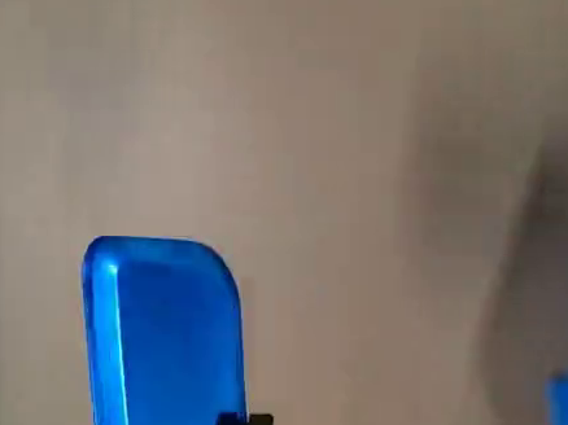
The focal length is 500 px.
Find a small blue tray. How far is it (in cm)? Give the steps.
Location: (161, 296)
Opposite edges: (89, 370), (241, 360)
Span in the image = √((241 − 89)² + (370 − 360)²) = 152 px
Actual span ≈ 5.1 cm
Depth = focal length × actual span ÷ span in the image = 500 × 5.1 ÷ 152 = 16.8 cm
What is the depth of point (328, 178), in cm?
33.5
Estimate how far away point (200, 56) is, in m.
0.33
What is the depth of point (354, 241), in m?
0.34
